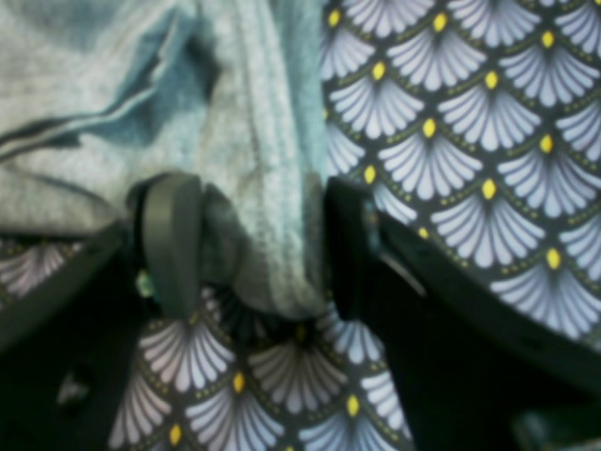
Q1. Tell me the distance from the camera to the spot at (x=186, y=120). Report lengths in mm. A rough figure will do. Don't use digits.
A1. One hundred eleven millimetres

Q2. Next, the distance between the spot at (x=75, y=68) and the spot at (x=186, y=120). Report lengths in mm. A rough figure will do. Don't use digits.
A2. Forty-two millimetres

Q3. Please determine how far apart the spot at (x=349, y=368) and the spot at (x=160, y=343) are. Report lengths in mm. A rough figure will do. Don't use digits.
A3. Sixty-five millimetres

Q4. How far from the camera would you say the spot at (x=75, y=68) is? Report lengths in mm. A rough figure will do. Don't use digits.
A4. One hundred eight millimetres

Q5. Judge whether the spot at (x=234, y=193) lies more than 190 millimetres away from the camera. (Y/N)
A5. N

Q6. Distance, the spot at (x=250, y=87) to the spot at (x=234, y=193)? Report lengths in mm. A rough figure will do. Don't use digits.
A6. Thirty-two millimetres

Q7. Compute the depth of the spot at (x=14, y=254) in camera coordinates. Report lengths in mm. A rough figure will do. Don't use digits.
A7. One hundred fourteen millimetres

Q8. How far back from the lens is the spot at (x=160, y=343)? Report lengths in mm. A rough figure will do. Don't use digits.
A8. One hundred fifteen millimetres

